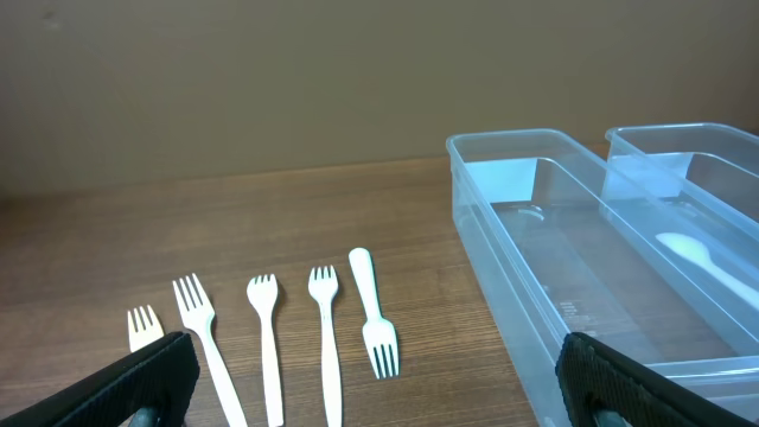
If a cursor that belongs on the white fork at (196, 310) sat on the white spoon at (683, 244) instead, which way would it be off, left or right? Right
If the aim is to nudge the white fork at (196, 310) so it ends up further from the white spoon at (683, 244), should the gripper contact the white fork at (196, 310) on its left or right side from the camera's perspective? Right
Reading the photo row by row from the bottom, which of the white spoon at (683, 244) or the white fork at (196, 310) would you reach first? The white fork
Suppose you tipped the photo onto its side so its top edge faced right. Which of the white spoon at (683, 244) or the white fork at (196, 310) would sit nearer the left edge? The white fork
